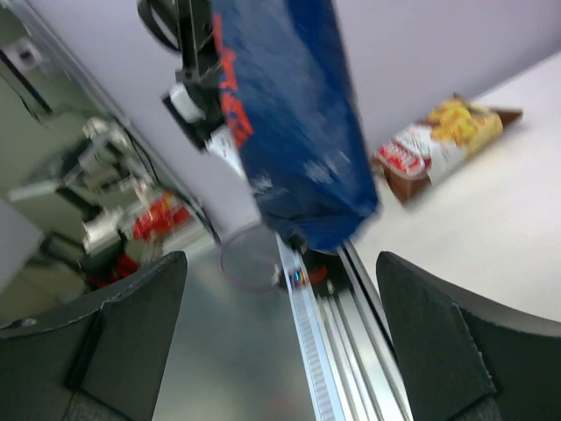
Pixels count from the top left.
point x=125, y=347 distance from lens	9 cm
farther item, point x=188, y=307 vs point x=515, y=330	point x=188, y=307
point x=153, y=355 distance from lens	11 cm
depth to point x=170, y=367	68 cm
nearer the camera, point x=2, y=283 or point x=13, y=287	point x=2, y=283
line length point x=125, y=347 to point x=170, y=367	67 cm
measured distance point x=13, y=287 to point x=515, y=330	332 cm
